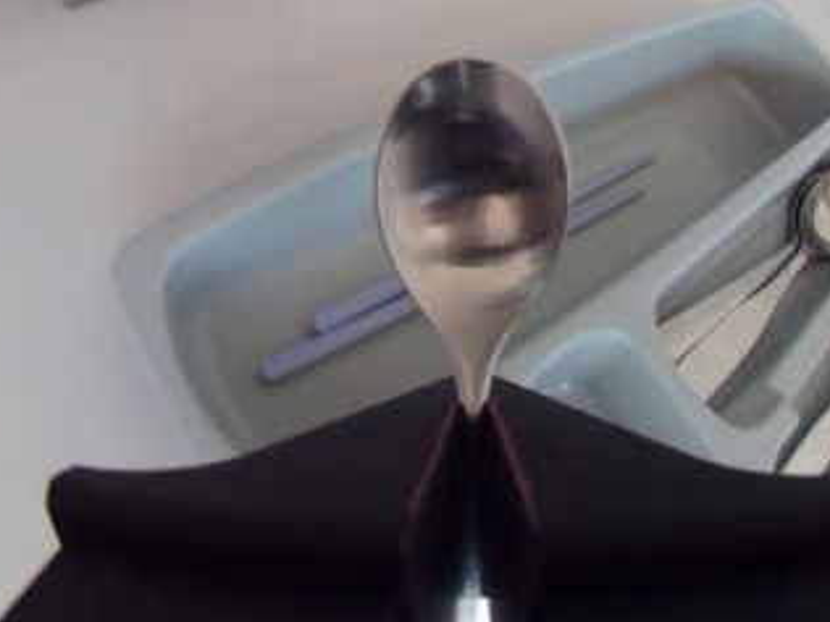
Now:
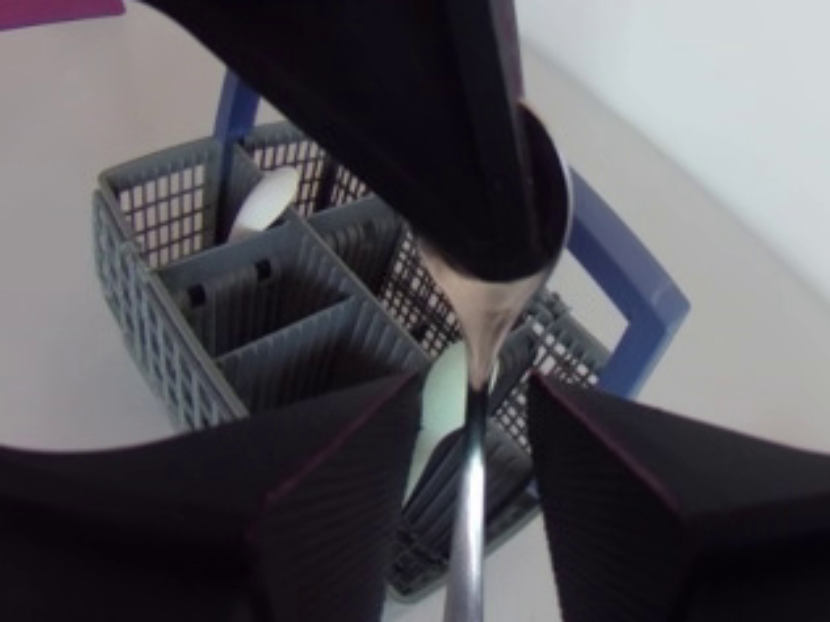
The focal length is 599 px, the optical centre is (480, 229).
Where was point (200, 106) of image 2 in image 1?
out of view
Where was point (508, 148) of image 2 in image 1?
moved
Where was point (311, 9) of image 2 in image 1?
out of view
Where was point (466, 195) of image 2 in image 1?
moved
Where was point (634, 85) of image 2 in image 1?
out of view
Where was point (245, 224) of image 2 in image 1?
out of view
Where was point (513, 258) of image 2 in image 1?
moved
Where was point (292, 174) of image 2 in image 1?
out of view
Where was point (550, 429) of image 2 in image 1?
on the gripper
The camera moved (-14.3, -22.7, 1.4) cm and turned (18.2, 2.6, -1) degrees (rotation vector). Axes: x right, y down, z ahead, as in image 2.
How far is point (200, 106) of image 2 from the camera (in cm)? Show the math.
Match in image 1: out of view, so can't triangulate
Estimated depth ≈ 48.8 cm
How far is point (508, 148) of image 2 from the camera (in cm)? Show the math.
Match in image 1: it moved, so can't triangulate
Estimated depth ≈ 8.4 cm
